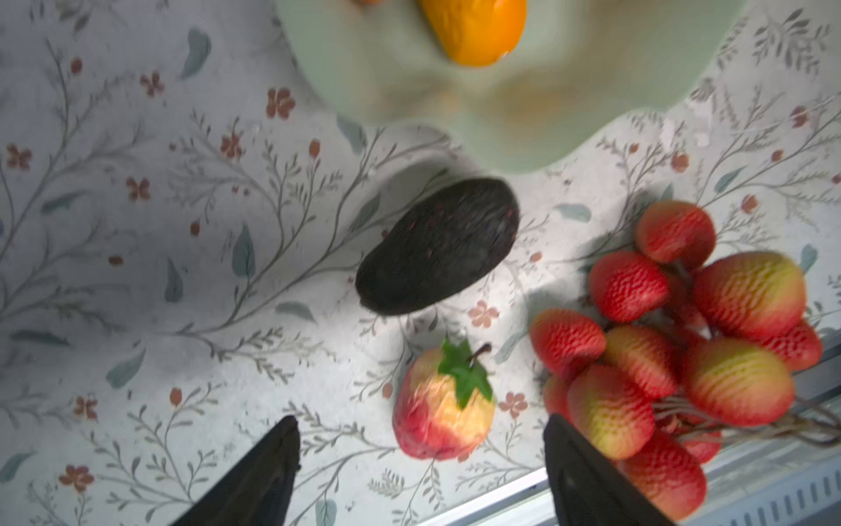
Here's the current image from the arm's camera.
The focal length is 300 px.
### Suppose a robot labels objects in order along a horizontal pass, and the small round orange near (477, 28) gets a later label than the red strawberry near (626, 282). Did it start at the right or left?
right

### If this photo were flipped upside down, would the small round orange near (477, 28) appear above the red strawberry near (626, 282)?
no

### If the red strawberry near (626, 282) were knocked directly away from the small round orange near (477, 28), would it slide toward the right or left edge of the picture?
right

